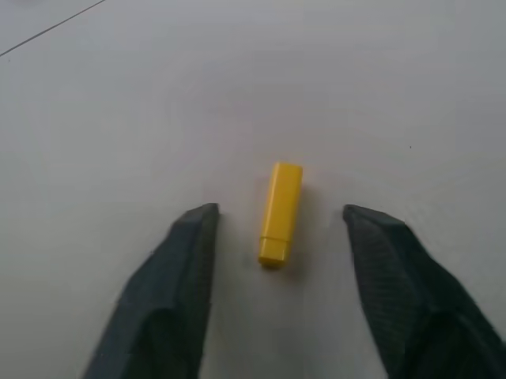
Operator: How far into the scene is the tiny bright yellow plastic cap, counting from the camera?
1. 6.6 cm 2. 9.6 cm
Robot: 2.
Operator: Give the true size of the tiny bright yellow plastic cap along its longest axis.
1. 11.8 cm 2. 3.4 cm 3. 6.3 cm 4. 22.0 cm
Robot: 2.
